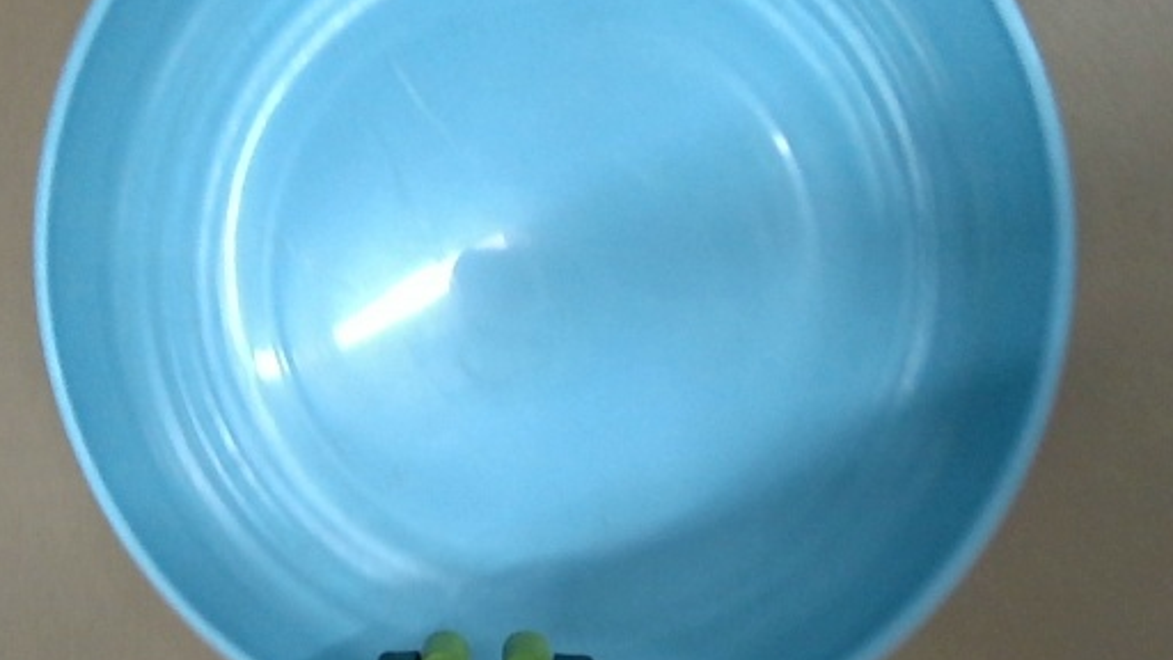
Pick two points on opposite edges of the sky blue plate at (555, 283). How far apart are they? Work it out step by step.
Physical size ~ 19.8 cm
Edge pixels: (40, 302), (1071, 302)
Size in the image = 1071 - 40 = 1031 px
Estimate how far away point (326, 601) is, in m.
0.198
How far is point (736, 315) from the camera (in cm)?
18.8
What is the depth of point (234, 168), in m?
0.190
